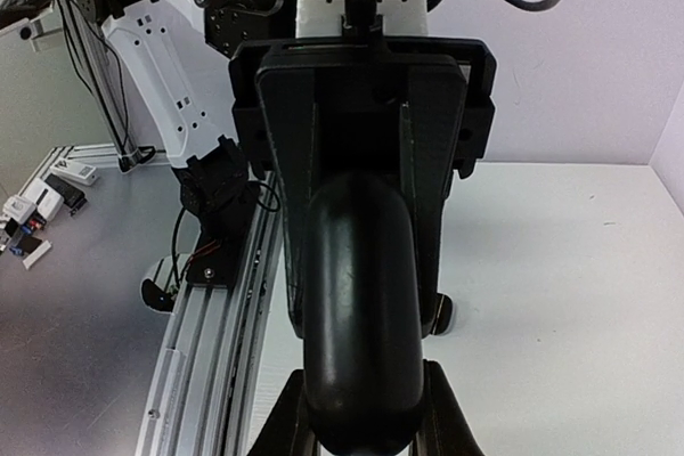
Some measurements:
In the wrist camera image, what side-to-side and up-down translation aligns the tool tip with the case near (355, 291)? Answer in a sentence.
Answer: Centering the claw on the case near (355, 291) means moving it 0.0 in to the right and 1.4 in up.
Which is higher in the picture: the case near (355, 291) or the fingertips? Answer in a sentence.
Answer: The case near (355, 291) is higher in the picture.
